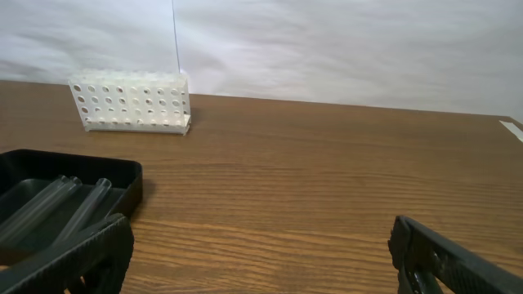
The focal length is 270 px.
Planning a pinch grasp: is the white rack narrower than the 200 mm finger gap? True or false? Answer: true
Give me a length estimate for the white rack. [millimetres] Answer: ~185 mm
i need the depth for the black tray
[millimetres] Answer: ~343 mm
